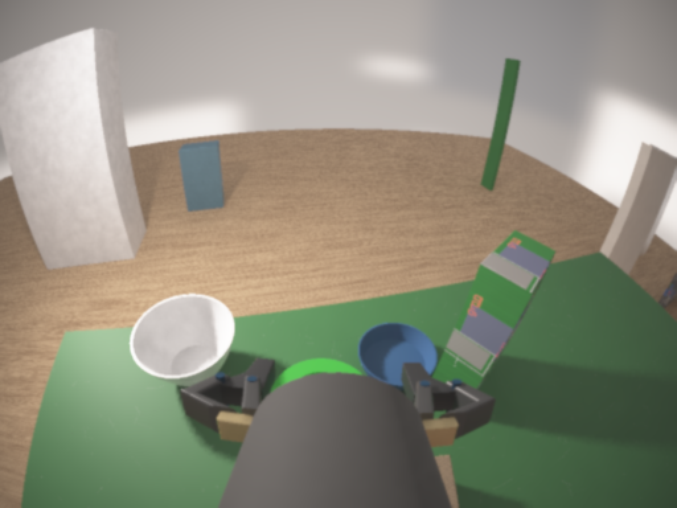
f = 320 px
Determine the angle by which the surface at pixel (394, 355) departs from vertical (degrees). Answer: 90 deg
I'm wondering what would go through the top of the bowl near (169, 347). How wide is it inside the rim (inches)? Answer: 4.8 inches
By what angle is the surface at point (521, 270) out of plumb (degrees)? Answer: 90 deg
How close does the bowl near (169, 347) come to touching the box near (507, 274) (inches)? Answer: 8.9 inches
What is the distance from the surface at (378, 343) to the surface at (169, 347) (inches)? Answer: 10.9 inches
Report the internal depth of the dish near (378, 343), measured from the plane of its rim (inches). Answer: 0.9 inches
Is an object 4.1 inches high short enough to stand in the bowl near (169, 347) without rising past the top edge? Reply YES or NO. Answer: NO
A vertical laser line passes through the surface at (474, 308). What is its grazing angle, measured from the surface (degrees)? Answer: 0 deg
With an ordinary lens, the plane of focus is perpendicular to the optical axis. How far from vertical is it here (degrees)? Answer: 34 deg
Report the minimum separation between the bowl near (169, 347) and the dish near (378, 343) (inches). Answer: 5.8 inches
